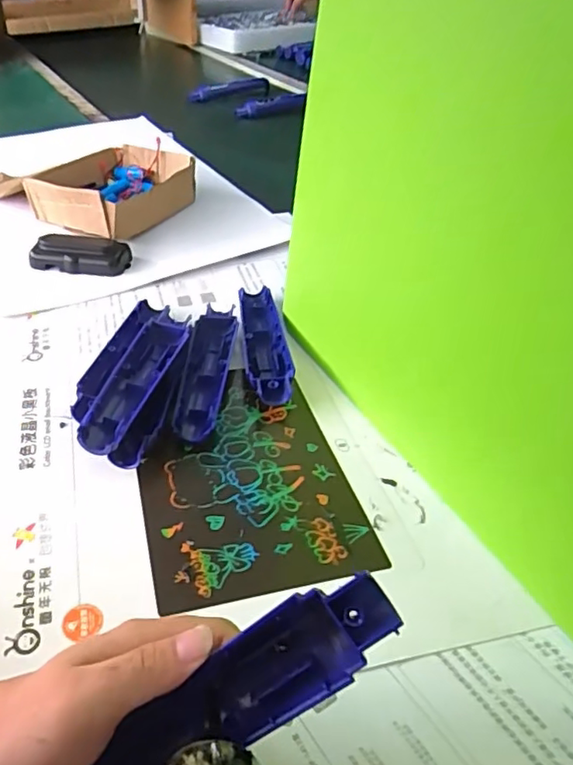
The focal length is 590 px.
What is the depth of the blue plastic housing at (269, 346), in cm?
53.6
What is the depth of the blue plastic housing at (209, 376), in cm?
50.6
